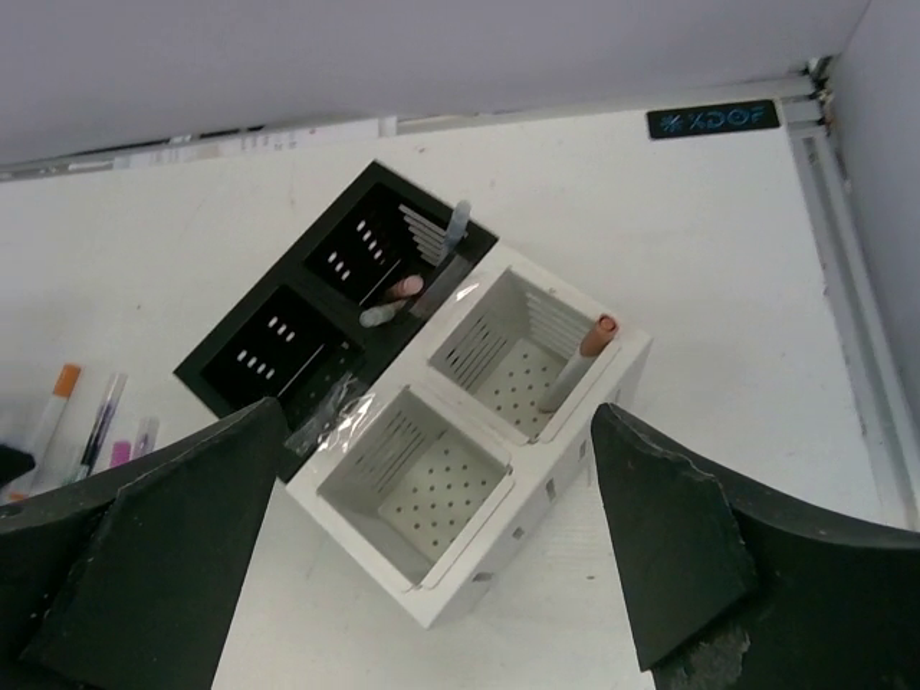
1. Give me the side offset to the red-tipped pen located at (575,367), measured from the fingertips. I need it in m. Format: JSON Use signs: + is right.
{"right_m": 0.071}
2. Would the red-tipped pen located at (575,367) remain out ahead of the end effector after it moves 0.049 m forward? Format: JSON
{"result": true}
